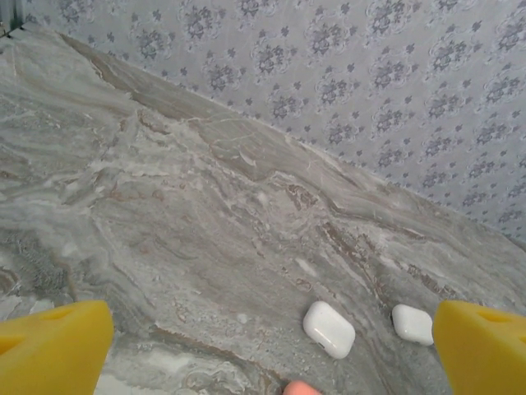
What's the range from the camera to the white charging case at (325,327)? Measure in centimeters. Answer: 34.4 cm
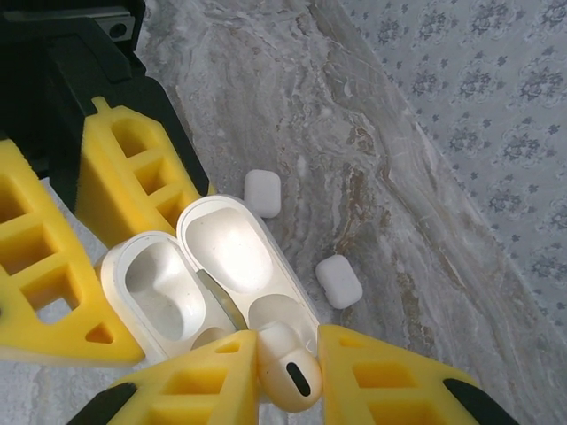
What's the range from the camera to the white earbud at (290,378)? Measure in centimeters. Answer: 8.1 cm
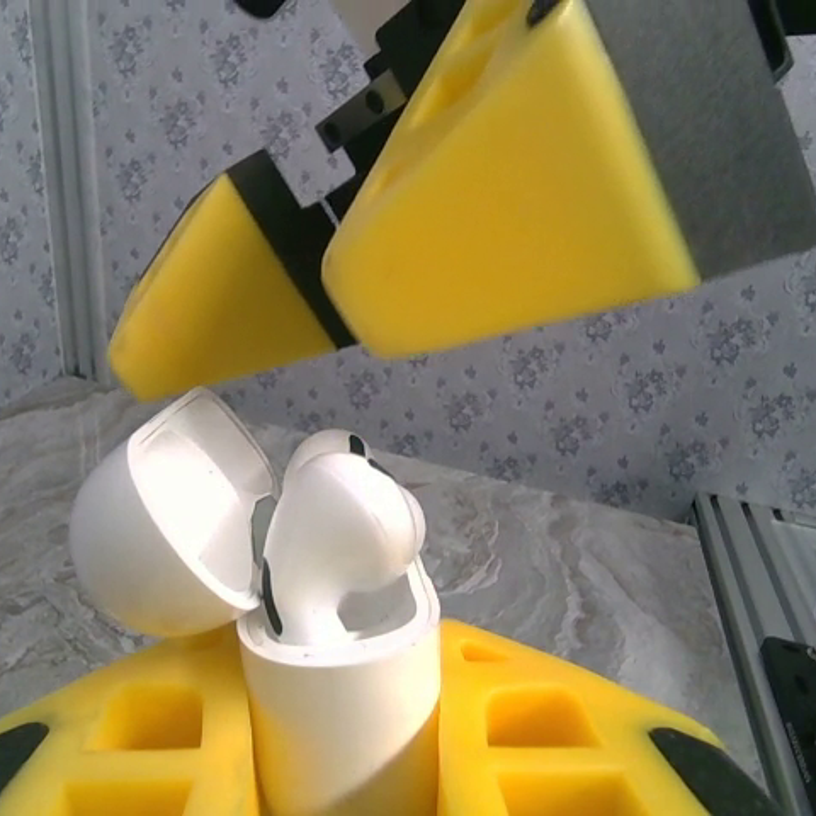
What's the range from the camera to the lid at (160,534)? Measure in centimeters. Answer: 6.0 cm
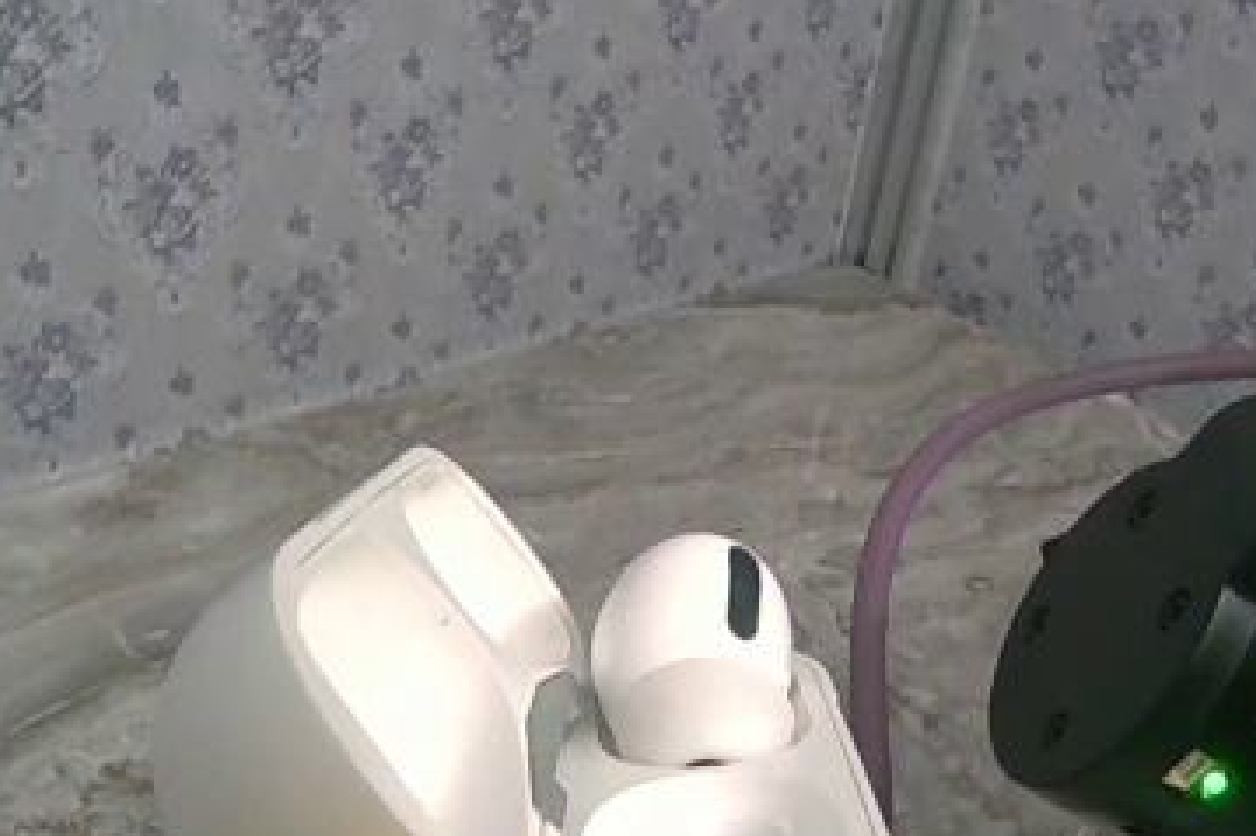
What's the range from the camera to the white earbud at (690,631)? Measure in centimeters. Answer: 9.2 cm
